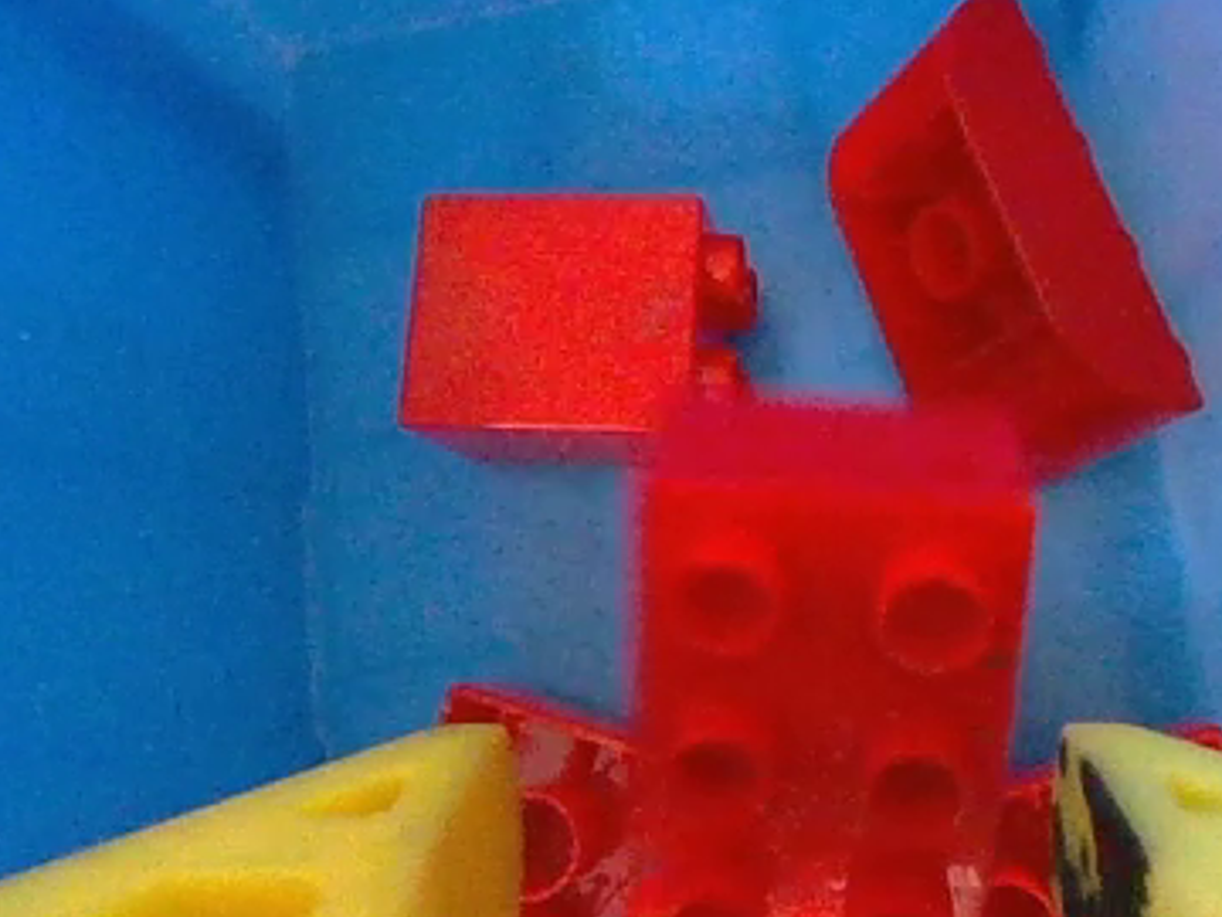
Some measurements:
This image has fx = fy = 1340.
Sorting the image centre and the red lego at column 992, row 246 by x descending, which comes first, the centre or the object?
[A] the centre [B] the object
B
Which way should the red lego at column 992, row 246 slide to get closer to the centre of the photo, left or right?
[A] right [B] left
B
